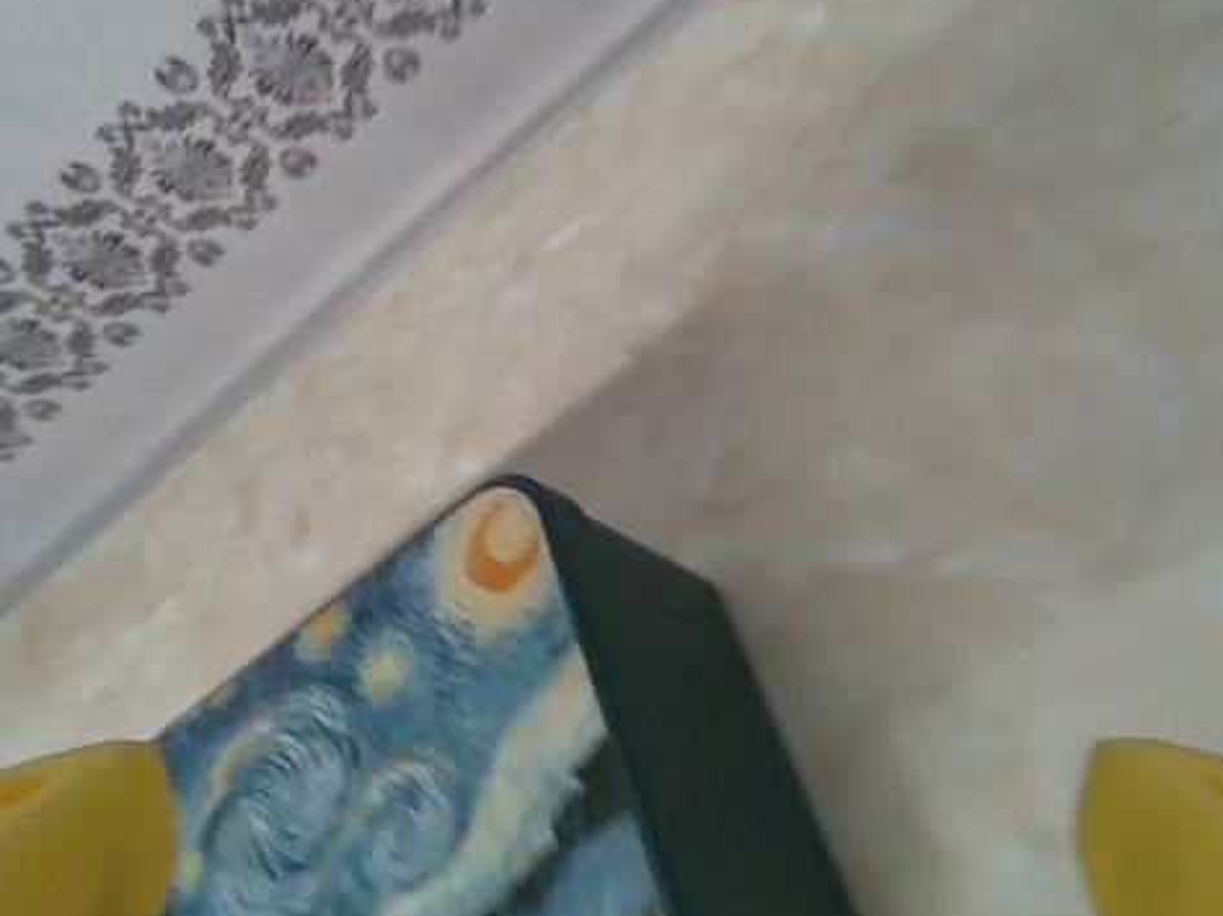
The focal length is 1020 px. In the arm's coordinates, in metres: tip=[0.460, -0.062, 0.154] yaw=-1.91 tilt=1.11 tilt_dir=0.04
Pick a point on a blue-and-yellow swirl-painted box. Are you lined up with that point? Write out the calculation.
Blue-and-yellow swirl-painted box: at (389, 837)
Where the gripper would land if lowered straight down: (1074, 894)
Gap right in the picture: about -0.106 m
Gap up in the picture: about 0.011 m
Picture right, in the arm's axes = (cos(yaw), sin(yaw)) = (cos(-1.91), sin(-1.91)) = (-0.333, -0.943)
Picture up, in the arm's axes = (-sin(yaw), cos(yaw)) = (0.943, -0.333)
Move = gap right * picture right + gap up * picture up = -0.106 * (-0.333, -0.943) + 0.011 * (0.943, -0.333) = (0.046, 0.096) m
Target = tip + move = (0.460, -0.062) + (0.046, 0.096) = (0.506, 0.034) m
Length of the move = sqrt(0.046^2 + 0.096^2) = 0.106 m
Lined up (within 0.02 m)? 0.106 >= 0.02, so no
